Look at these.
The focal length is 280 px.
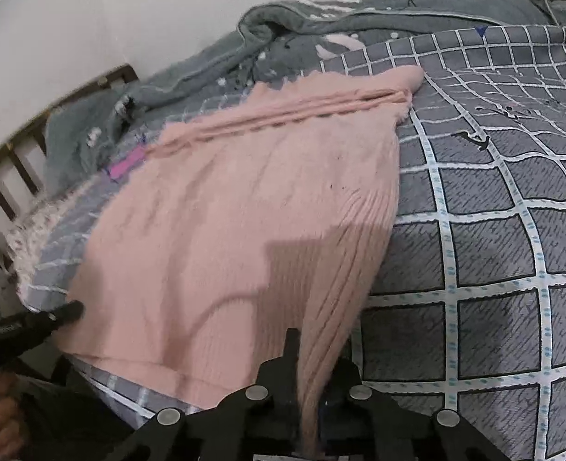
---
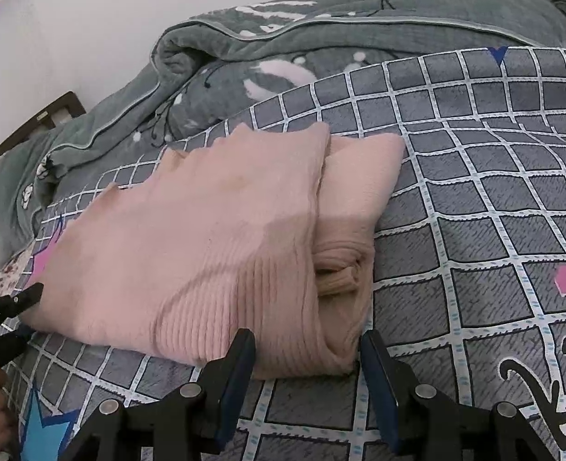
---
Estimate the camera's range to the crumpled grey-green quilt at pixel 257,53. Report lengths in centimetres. 33.4 centimeters
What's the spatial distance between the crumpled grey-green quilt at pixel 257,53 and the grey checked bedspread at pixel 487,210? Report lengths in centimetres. 34.0 centimeters
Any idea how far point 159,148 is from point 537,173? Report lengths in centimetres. 47.7 centimeters
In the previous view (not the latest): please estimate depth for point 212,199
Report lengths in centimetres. 20.2 centimeters
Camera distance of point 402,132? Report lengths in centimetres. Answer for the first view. 18.3 centimeters
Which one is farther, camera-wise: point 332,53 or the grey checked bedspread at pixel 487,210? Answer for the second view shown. point 332,53
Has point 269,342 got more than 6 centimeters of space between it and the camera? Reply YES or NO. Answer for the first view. YES
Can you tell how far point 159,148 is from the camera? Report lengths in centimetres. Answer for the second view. 41.4 centimeters
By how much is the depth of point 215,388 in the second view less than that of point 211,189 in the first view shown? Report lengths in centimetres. 13.7 centimeters
